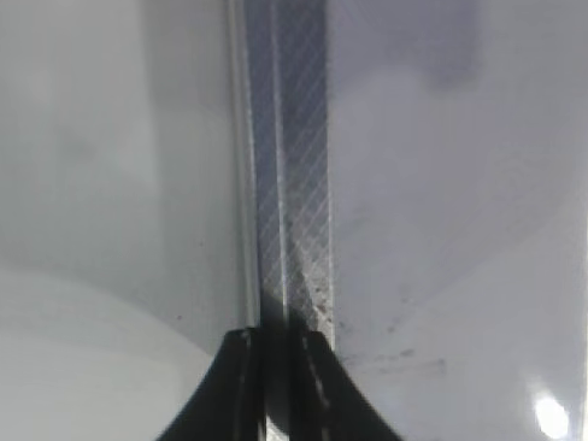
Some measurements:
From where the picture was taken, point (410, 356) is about 5.6 in away.
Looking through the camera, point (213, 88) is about 4.7 in away.
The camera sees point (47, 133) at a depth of 4.5 in.
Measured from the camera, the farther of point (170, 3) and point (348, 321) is point (348, 321).
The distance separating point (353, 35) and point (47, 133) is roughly 2.5 in.
